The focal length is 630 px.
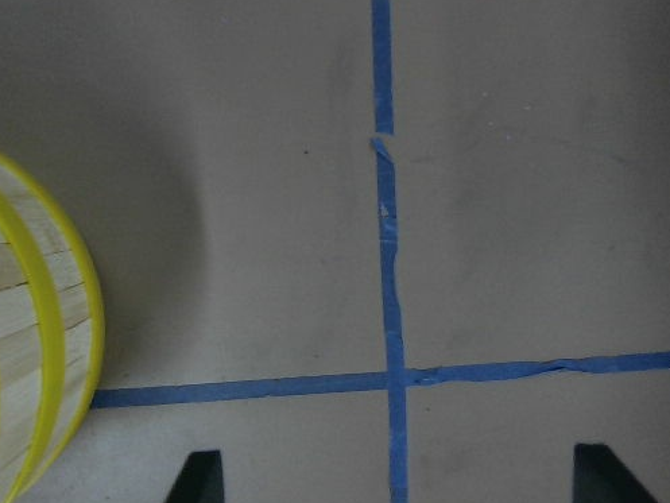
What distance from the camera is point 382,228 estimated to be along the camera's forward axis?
1.108 ft

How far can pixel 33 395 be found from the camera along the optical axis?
0.816 feet

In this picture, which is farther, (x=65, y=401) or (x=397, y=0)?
(x=397, y=0)

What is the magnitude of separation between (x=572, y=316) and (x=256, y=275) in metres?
0.175

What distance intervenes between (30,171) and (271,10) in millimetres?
151

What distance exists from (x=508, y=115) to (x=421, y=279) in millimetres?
100

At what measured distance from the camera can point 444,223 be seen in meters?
0.338

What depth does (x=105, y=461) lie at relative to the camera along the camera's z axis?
344 millimetres

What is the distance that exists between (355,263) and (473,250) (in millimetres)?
65

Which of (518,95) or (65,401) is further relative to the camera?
(518,95)

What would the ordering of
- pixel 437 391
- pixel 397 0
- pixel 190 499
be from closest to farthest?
1. pixel 190 499
2. pixel 397 0
3. pixel 437 391

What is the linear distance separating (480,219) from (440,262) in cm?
3.2

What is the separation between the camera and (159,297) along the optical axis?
337 mm

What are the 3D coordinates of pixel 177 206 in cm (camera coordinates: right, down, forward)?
(-8.3, -2.4, 33.3)

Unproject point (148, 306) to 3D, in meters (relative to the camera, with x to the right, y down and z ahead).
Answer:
(-0.099, 0.029, 0.337)

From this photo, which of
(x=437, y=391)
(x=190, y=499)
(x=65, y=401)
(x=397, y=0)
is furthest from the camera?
(x=437, y=391)

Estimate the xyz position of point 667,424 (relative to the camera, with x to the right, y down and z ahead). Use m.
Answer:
(0.189, 0.098, 0.353)

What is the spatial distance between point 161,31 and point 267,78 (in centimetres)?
5.9

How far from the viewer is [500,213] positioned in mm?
339

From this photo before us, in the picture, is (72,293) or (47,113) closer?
(72,293)

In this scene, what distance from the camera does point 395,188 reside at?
0.336 metres

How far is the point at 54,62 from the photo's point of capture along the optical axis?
0.324m

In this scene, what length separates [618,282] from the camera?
13.56 inches
